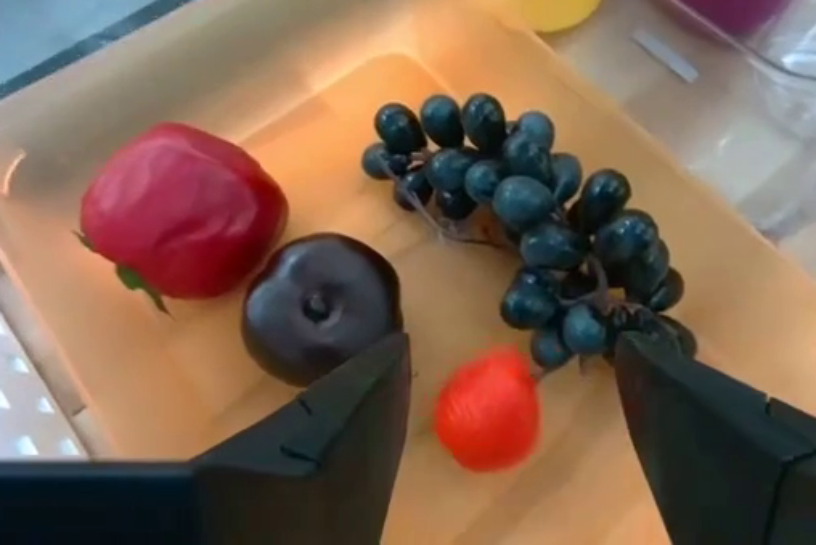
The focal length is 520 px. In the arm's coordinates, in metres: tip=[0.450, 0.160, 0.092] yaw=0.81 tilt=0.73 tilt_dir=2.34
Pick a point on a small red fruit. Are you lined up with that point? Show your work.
Small red fruit: at (487, 410)
Spot straight below the gripper: (495, 393)
Offset right in the picture ≈ -0.002 m
Offset up in the picture ≈ -0.005 m
Picture right, in the arm's axes = (cos(yaw), sin(yaw)) = (cos(0.81), sin(0.81)) = (0.689, 0.724)
Picture up, in the arm's axes = (-sin(yaw), cos(yaw)) = (-0.724, 0.689)
Move = offset right × picture right + offset up × picture up = -0.002 × (0.689, 0.724) + (-0.005) × (-0.724, 0.689) = (0.002, -0.005) m
New position = tip + move = (0.450, 0.160) + (0.002, -0.005) = (0.452, 0.155) m
Length of the move = √(0.002² + (-0.005)²) = 0.005 m
Lined up (within 0.02 m)? 0.005 < 0.02, so yes
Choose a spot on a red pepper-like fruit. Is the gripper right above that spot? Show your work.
Red pepper-like fruit: at (182, 208)
Spot straight below the gripper: (495, 393)
Offset right in the picture ≈ -0.105 m
Offset up in the picture ≈ 0.058 m
Picture right, in the arm's axes = (cos(yaw), sin(yaw)) = (cos(0.81), sin(0.81)) = (0.689, 0.724)
Picture up, in the arm's axes = (-sin(yaw), cos(yaw)) = (-0.724, 0.689)
Move = offset right × picture right + offset up × picture up = -0.105 × (0.689, 0.724) + 0.058 × (-0.724, 0.689) = (-0.114, -0.036) m
New position = tip + move = (0.450, 0.160) + (-0.114, -0.036) = (0.336, 0.124) m
Length of the move = √((-0.114)² + (-0.036)²) = 0.120 m
Lined up (within 0.02 m)? 0.120 ≥ 0.02, so no
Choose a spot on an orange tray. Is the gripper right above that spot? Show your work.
Orange tray: at (755, 312)
Spot straight below the gripper: (495, 393)
Offset right in the picture ≈ 0.090 m
Offset up in the picture ≈ 0.027 m
Picture right, in the arm's axes = (cos(yaw), sin(yaw)) = (cos(0.81), sin(0.81)) = (0.689, 0.724)
Picture up, in the arm's axes = (-sin(yaw), cos(yaw)) = (-0.724, 0.689)
Move = offset right × picture right + offset up × picture up = 0.090 × (0.689, 0.724) + 0.027 × (-0.724, 0.689) = (0.042, 0.084) m
New position = tip + move = (0.450, 0.160) + (0.042, 0.084) = (0.492, 0.244) m
Length of the move = √(0.042² + 0.084²) = 0.094 m
Lined up (within 0.02 m)? 0.094 ≥ 0.02, so no
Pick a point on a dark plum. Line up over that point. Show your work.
Dark plum: at (320, 306)
Spot straight below the gripper: (495, 393)
Offset right in the picture ≈ -0.057 m
Offset up in the picture ≈ 0.026 m
Picture right, in the arm's axes = (cos(yaw), sin(yaw)) = (cos(0.81), sin(0.81)) = (0.689, 0.724)
Picture up, in the arm's axes = (-sin(yaw), cos(yaw)) = (-0.724, 0.689)
Move = offset right × picture right + offset up × picture up = -0.057 × (0.689, 0.724) + 0.026 × (-0.724, 0.689) = (-0.058, -0.023) m
New position = tip + move = (0.450, 0.160) + (-0.058, -0.023) = (0.392, 0.137) m
Length of the move = √((-0.058)² + (-0.023)²) = 0.062 m
Lined up to begin with (within 0.02 m)? 0.062 ≥ 0.02, so no
